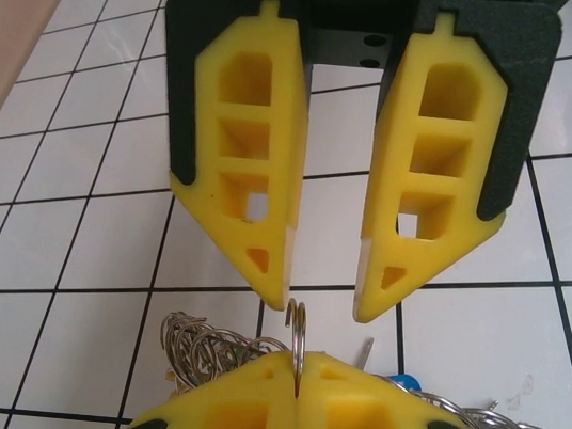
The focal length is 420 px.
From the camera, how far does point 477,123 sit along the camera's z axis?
8.1 centimetres

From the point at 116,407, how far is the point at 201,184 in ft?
0.935

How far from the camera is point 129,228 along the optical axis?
39.1cm

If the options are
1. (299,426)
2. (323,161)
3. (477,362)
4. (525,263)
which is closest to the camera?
(299,426)

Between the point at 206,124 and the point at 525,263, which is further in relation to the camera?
the point at 525,263

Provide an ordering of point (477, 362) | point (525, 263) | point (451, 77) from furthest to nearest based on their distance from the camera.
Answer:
1. point (525, 263)
2. point (477, 362)
3. point (451, 77)

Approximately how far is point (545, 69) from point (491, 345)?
0.228 metres

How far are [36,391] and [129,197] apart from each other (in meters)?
0.181

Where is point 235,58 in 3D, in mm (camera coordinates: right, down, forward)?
(-10, -31, 84)

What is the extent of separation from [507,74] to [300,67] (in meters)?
0.040

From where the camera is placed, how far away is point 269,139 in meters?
0.086

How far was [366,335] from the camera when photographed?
285 mm

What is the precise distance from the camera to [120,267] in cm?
37.2

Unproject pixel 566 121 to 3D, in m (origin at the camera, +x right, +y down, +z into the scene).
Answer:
(0.217, -0.072, 0.321)

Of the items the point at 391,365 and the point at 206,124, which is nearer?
the point at 206,124

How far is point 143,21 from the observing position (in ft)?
1.856

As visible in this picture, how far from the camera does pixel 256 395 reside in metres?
0.072

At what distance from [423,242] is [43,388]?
1.171 feet

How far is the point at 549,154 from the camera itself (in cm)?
31.2

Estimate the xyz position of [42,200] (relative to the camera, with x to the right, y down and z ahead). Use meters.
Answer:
(-0.257, -0.015, 0.445)

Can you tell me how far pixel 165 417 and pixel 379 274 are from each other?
0.164ft

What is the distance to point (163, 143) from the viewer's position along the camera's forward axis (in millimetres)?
435

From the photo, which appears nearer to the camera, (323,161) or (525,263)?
(525,263)
